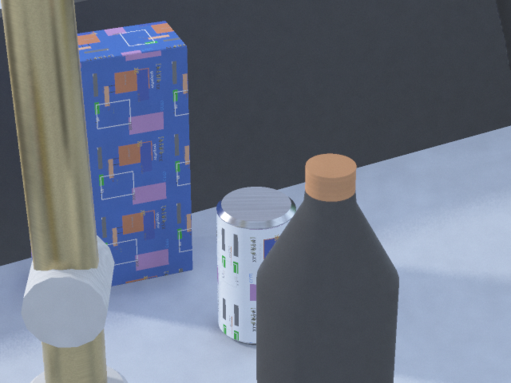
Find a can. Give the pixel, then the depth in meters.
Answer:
(244, 251), 1.170 meters

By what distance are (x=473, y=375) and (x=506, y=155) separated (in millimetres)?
394

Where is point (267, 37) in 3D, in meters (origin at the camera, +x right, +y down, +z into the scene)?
(0.013, -0.161, 1.495)

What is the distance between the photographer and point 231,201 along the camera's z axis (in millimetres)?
1188

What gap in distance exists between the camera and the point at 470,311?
1.263 meters

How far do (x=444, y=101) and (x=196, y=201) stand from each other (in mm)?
326

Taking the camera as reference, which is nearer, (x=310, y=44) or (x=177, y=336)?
(x=177, y=336)

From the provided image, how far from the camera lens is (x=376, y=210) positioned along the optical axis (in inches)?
55.81

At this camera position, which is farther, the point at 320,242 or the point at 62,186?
the point at 62,186

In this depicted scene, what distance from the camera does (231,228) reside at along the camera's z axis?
45.90 inches

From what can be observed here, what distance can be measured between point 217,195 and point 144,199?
0.958 feet

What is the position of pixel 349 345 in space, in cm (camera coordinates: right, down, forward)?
(5.6, 9.2, 85.8)

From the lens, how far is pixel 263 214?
117.0 cm

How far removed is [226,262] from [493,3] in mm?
597

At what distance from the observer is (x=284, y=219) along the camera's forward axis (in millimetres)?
1167

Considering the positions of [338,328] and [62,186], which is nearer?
[338,328]

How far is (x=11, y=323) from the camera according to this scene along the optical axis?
124.8 centimetres

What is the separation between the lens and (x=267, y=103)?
153.3cm
